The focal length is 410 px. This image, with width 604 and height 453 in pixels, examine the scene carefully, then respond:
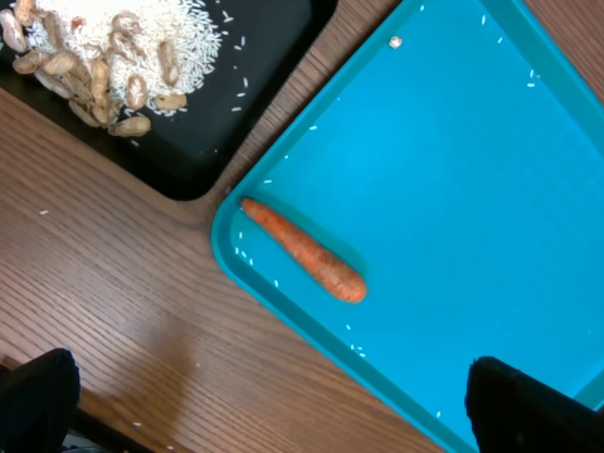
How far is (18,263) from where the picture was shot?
30.9cm

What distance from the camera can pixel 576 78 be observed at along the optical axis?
0.333 m

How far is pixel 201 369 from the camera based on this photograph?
35.9 cm

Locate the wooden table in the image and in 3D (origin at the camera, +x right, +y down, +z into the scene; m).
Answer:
[23,277], at (-0.225, 0.041, 0.313)

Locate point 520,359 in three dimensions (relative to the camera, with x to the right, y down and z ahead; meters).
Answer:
(0.211, 0.129, 0.407)

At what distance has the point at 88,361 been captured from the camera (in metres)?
0.339

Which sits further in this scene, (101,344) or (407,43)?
(101,344)

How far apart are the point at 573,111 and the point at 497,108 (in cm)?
6.5

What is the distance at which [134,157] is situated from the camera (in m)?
0.302

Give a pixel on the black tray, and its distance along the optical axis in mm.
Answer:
[185,176], 312 mm

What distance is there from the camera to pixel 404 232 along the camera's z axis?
13.93 inches

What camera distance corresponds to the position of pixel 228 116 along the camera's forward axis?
307mm

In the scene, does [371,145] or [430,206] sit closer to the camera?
[371,145]

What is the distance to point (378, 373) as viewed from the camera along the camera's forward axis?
1.262 feet

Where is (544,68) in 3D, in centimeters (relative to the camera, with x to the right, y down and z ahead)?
(19.1, -12.5, 33.4)

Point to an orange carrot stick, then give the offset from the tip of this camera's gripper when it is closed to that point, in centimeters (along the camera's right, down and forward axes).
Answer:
(303, 252), offset (0.8, -1.4, 22.2)

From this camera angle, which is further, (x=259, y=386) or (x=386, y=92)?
(x=259, y=386)

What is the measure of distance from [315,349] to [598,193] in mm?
286

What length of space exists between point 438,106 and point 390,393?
25.8 cm

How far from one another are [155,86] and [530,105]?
29.8cm
